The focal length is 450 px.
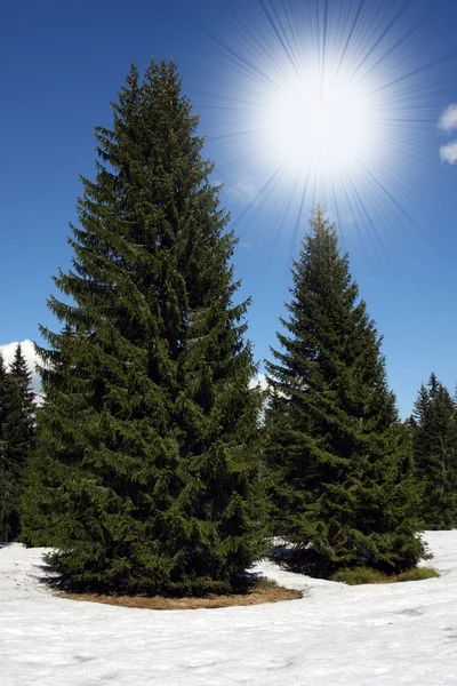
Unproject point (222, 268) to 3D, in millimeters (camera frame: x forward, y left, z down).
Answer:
(12430, 174, -2077)

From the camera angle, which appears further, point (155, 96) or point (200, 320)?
point (155, 96)

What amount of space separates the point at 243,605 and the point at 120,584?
9.68 ft

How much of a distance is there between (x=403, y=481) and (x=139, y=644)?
10966 millimetres

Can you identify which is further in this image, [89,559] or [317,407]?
[317,407]

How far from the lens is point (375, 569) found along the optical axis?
14.3m

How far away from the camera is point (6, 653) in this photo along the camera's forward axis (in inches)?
198

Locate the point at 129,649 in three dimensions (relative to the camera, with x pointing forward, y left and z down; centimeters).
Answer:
(545, 120, 373)

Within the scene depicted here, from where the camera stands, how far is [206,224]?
1295 centimetres

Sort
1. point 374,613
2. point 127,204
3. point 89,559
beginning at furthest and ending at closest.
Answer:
point 127,204, point 89,559, point 374,613

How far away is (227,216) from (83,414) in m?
6.95

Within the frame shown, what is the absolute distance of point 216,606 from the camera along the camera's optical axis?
31.8ft

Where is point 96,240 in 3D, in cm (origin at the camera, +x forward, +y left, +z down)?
(1339, 394, -306)

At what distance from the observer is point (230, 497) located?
10.7 m

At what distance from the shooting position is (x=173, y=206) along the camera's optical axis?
12.1 metres

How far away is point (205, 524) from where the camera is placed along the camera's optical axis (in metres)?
9.76

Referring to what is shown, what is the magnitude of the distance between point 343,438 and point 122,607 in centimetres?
899

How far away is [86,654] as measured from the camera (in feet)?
16.9

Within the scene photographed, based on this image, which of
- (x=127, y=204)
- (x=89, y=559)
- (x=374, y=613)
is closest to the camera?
(x=374, y=613)

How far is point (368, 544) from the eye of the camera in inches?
540

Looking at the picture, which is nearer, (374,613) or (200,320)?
(374,613)

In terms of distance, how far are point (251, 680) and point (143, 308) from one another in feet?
26.7

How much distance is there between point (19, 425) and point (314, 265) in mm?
29053
